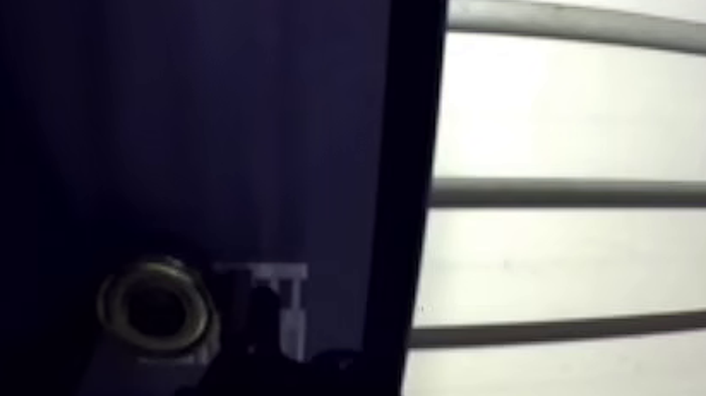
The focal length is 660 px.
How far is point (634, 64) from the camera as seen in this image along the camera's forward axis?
0.565 ft

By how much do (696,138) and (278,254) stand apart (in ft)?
0.434

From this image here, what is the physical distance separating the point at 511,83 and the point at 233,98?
73 mm

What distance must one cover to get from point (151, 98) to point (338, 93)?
46mm

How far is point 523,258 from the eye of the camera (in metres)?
0.195

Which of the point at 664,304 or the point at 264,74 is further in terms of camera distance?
the point at 664,304

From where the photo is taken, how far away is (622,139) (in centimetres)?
18.1

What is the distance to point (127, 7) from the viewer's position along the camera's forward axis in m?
0.145

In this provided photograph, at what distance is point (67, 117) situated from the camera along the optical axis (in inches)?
6.05

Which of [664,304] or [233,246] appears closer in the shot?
[233,246]

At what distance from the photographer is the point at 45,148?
0.512 ft

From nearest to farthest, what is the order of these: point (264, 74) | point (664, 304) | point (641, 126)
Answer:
point (264, 74) < point (641, 126) < point (664, 304)

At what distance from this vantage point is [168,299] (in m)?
0.172

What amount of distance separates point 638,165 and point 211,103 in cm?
12.5

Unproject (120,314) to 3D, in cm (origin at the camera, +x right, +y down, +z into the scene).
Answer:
(-6.2, 3.1, 16.7)

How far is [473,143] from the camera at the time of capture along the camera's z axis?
0.176m

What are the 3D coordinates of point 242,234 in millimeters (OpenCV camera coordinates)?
(-29, 10, 173)

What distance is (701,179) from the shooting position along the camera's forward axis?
19.0cm

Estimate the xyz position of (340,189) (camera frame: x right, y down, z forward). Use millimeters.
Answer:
(-3, -2, 171)

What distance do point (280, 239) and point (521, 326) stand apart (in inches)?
3.49

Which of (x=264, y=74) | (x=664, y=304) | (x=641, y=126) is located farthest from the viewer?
(x=664, y=304)

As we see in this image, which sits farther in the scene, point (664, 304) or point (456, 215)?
point (664, 304)
